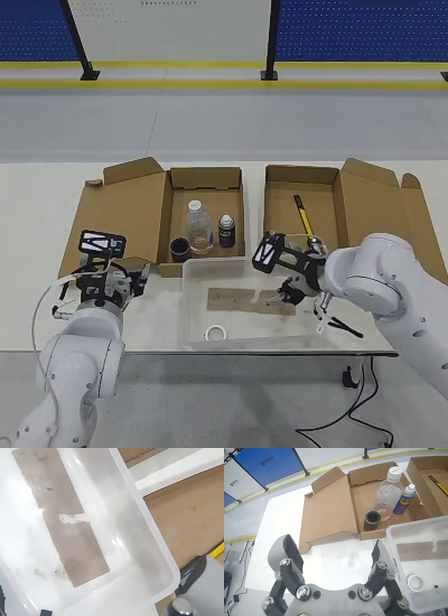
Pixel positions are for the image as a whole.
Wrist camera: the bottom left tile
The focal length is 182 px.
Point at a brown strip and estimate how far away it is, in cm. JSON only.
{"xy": [60, 479], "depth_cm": 25.8}
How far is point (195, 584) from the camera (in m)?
0.089
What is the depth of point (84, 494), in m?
0.265
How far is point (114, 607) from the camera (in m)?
0.224
